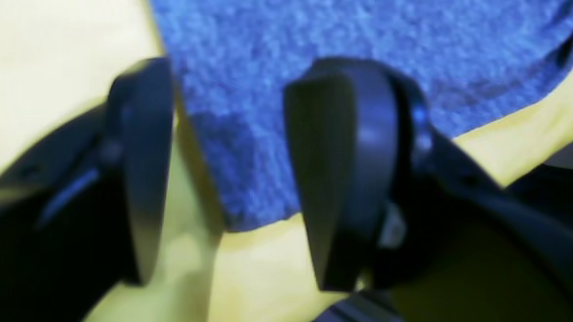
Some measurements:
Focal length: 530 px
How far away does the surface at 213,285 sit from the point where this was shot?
168 mm

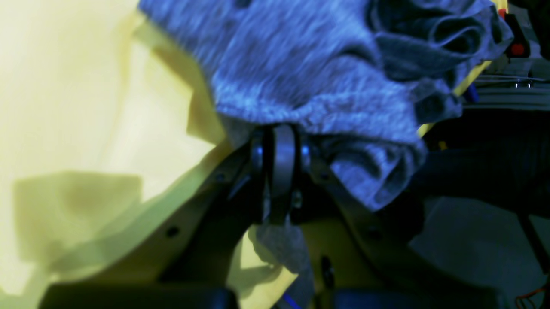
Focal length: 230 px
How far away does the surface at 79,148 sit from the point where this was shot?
98 mm

